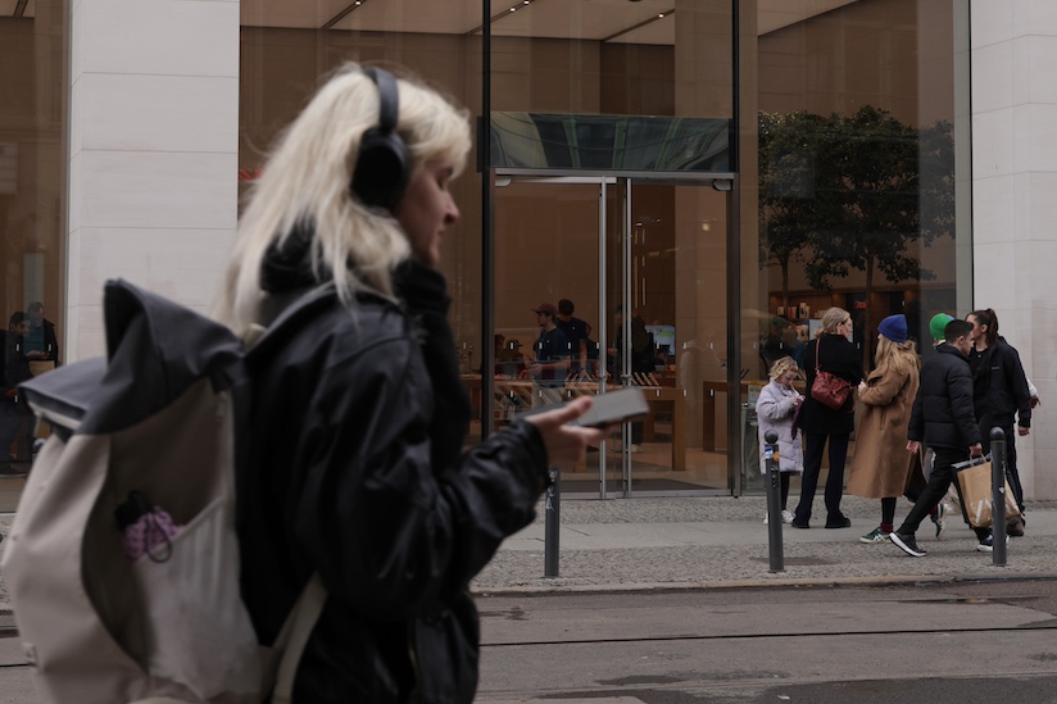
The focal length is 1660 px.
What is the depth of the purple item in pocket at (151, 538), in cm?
210.9
